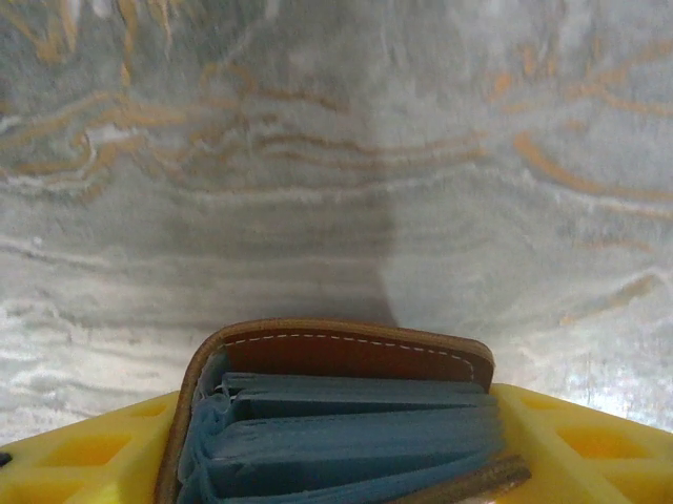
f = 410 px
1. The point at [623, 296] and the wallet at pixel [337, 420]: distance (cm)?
Straight line: 7.5cm.
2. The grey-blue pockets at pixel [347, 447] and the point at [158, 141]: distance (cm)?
Straight line: 6.6cm.
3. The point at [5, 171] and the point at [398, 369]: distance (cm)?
Straight line: 8.9cm.
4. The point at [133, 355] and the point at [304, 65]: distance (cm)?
Straight line: 8.4cm.
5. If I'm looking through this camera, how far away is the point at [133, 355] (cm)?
It's 10.7cm away.
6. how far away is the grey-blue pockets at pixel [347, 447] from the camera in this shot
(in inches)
I'd estimate 2.7in.
